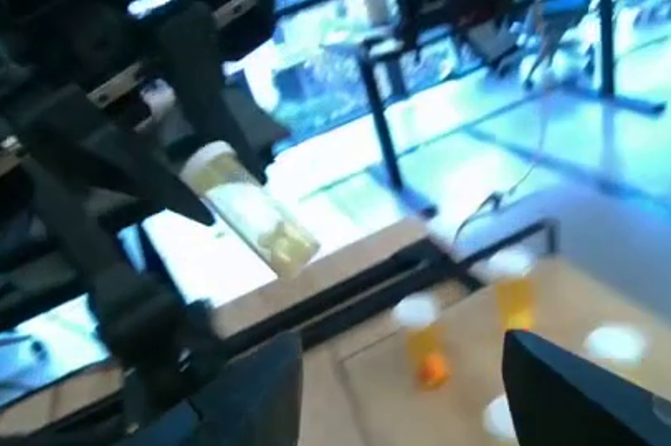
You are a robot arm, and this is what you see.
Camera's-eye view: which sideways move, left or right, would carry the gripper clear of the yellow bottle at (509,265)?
left
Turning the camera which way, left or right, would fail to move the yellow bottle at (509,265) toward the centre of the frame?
left
